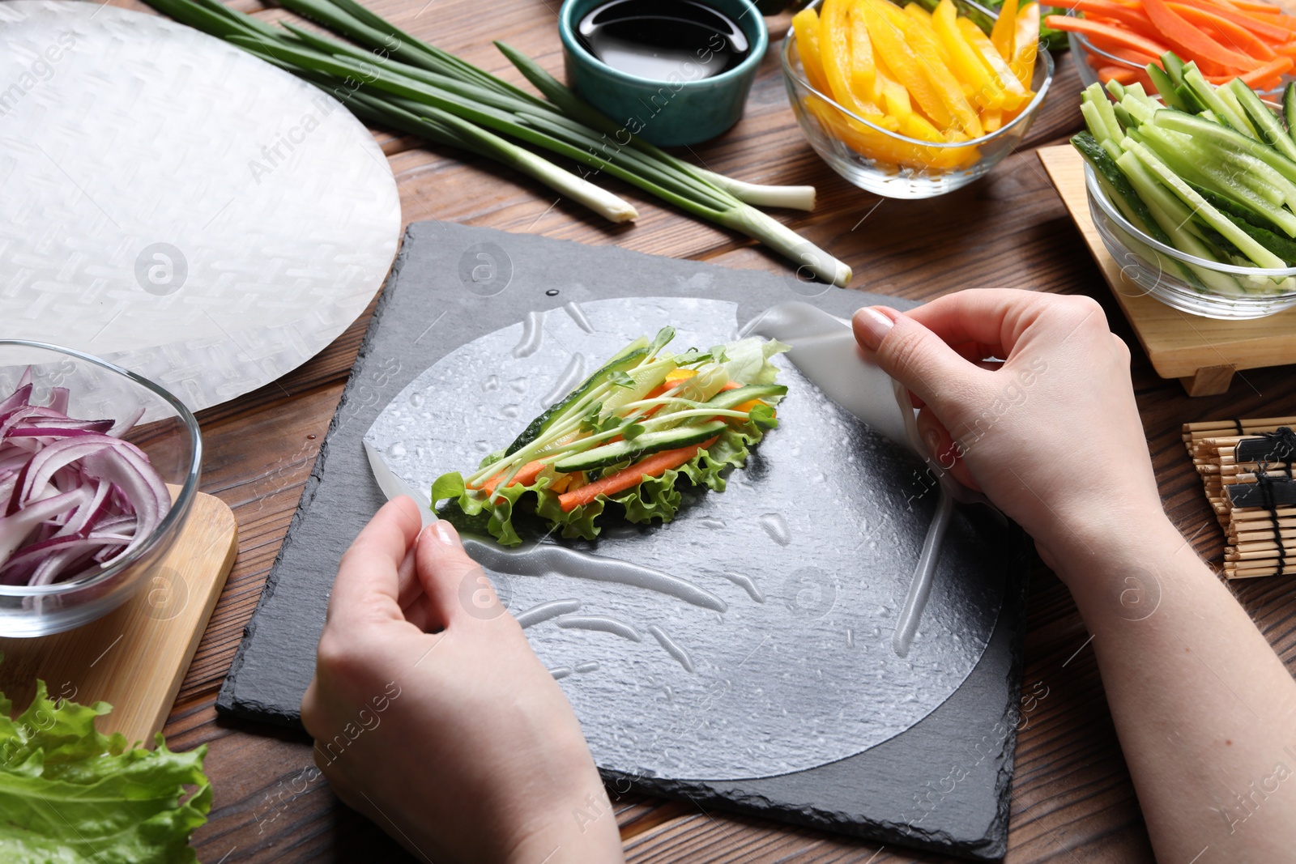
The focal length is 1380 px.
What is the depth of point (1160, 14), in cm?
54.5
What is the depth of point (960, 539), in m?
0.456
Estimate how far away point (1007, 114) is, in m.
0.542
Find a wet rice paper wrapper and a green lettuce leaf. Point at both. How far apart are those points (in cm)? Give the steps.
Wet rice paper wrapper: at (713, 578), depth ≈ 44.1 cm
Green lettuce leaf: at (630, 500), depth ≈ 44.4 cm
Gap across the image ≈ 3.6 cm
Depth gap = 44.4 - 44.1 = 0.3 cm
Distance = √(gap across the image² + depth gap²) = √(3.6² + 0.3²) = 3.6 cm
